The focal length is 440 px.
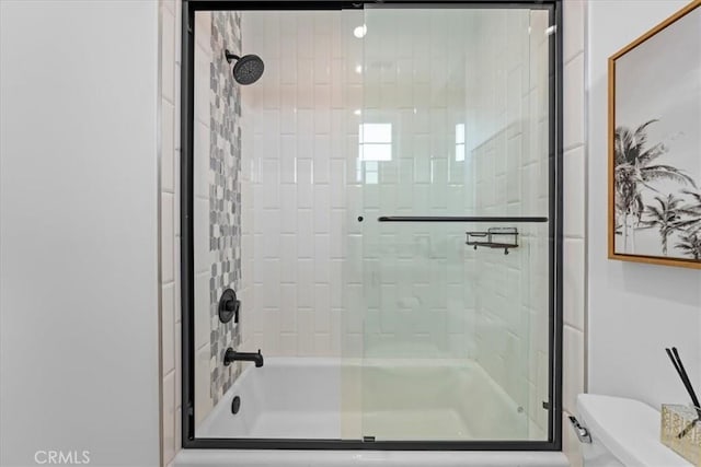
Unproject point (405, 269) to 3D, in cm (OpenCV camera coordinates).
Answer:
(18, 12, 143)

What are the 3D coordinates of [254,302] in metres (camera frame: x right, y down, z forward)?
(-0.50, 0.36, 2.32)

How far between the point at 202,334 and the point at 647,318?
1282mm

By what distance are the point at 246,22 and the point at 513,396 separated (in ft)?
6.57

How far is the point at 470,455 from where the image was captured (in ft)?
4.13

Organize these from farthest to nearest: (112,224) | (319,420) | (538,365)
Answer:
(319,420)
(538,365)
(112,224)

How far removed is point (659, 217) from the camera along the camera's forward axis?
0.91 meters

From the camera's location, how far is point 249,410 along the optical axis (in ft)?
6.56

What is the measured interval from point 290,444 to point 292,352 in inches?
40.3

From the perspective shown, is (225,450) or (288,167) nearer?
(225,450)

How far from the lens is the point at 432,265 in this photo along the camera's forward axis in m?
1.43

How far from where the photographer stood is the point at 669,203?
89 centimetres

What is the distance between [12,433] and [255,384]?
115 centimetres

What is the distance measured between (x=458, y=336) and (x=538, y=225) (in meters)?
0.44

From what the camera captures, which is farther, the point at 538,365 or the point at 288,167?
the point at 288,167

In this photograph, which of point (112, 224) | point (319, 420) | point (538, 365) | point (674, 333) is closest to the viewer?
point (674, 333)

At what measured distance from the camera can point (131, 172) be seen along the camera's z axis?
114 centimetres

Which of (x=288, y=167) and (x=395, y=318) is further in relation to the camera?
(x=288, y=167)

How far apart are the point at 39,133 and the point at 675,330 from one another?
4.86 feet

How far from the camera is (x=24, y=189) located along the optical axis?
1.06m

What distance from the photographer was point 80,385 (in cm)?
111

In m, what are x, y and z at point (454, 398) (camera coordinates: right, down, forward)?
(0.34, 0.54, 1.44)

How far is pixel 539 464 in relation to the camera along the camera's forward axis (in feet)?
4.07
